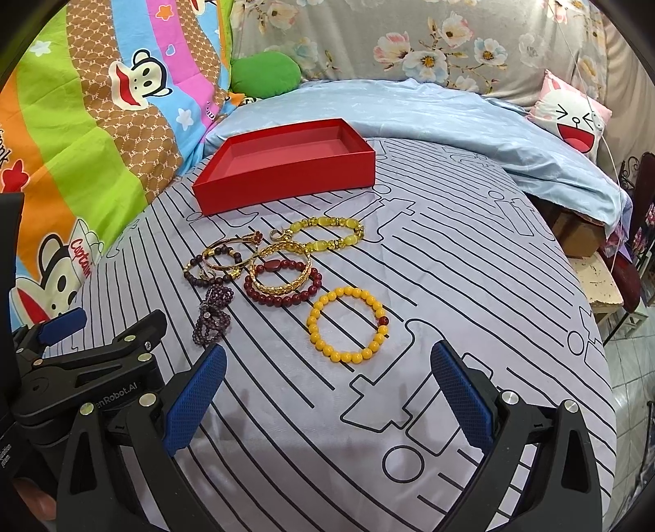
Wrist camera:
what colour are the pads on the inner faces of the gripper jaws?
Blue
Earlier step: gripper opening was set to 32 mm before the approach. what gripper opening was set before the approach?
32 mm
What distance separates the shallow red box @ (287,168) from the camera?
I'd say 28.3 centimetres.
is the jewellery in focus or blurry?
In focus
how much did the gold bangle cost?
Can't tell its price from a photo.
